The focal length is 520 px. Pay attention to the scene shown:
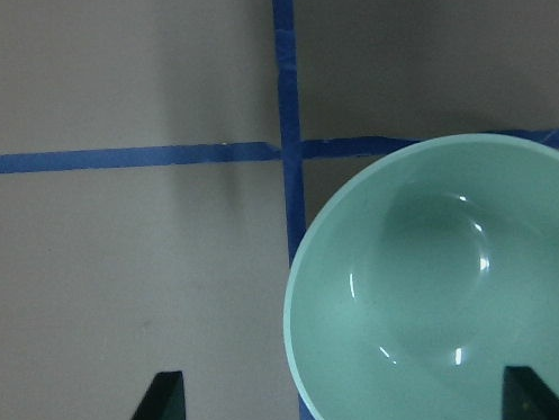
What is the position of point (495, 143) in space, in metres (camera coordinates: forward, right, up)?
(0.195, 0.082, 0.025)

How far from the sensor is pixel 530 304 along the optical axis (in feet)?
0.82

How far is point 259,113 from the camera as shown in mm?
262

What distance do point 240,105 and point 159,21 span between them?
5.6cm

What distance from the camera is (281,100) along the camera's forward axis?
260 millimetres

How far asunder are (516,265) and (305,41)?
0.498 feet

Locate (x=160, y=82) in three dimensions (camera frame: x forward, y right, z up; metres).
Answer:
(0.260, -0.059, 0.063)

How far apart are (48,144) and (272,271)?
0.13 m

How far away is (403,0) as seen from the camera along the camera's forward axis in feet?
0.82

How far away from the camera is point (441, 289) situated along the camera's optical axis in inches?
10.52

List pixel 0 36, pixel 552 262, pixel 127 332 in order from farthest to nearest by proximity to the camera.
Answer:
pixel 127 332 > pixel 0 36 > pixel 552 262

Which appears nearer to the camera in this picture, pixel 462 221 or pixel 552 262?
pixel 552 262

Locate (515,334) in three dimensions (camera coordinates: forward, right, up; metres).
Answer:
(0.255, 0.117, -0.062)

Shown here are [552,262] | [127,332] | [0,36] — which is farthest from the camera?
[127,332]

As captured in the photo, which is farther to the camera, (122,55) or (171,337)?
(171,337)

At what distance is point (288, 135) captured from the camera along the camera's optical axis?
0.26 metres

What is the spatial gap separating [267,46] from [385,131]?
7.2 cm

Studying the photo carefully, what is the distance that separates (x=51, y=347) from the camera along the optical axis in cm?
28.9

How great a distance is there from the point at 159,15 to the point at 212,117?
55 millimetres

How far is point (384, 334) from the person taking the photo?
0.27 m

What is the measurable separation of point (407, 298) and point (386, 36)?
0.13 metres

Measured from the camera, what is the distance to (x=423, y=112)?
0.850 feet
